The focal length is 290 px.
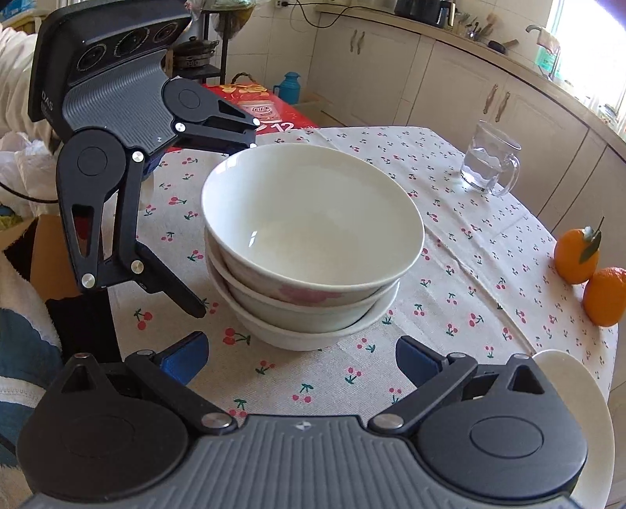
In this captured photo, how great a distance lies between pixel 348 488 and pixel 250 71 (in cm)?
187.8

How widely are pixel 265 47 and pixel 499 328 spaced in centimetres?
181.5

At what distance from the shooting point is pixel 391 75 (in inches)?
45.83

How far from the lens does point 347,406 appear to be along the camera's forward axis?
0.163 m

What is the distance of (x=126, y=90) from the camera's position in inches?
5.11

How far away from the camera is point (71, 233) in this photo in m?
0.106

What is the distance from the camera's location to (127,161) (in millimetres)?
135

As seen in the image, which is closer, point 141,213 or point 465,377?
point 465,377

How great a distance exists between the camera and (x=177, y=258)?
0.213 metres

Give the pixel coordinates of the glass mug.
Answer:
[489,165]

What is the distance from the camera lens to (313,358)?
0.181 m

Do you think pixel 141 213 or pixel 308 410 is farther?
pixel 141 213

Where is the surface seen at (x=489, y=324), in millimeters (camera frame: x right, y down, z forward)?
(169, 50, 223)

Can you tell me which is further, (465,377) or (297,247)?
(297,247)

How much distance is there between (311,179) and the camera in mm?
177

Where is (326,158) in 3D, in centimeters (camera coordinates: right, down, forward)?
(1.4, -6.9, 17.4)

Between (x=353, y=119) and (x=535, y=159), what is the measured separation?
40.60 inches

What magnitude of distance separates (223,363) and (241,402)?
2.7 centimetres
